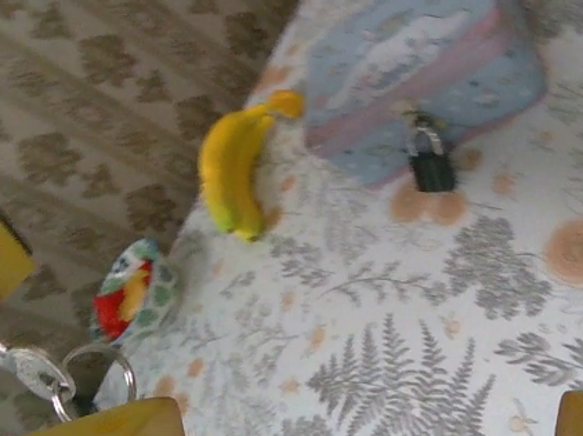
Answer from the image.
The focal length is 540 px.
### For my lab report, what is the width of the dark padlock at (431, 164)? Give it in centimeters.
2.7 centimeters

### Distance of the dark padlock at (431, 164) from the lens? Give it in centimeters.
39.0 centimeters

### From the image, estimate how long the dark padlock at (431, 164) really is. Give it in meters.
0.053 meters

